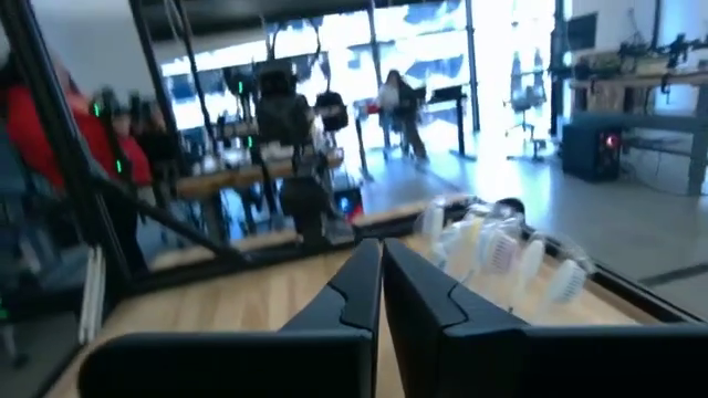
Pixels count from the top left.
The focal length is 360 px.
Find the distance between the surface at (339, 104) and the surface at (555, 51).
Just about 4.120 meters.
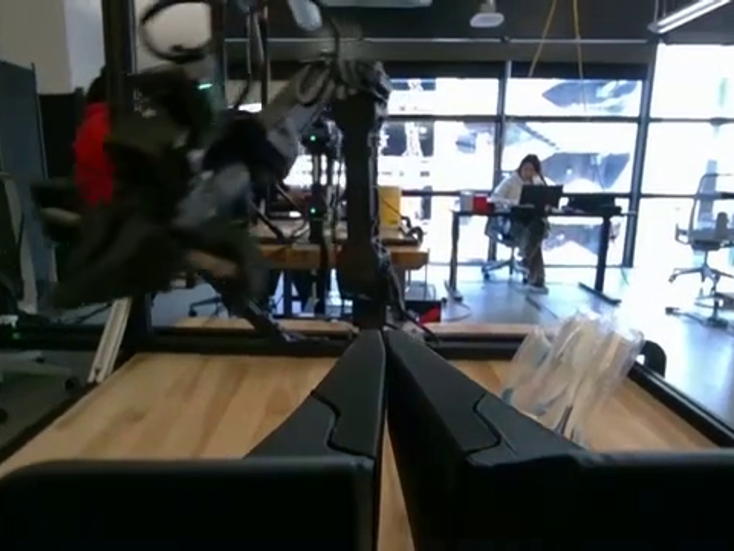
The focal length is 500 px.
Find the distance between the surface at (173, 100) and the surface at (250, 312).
Just about 0.415 meters.
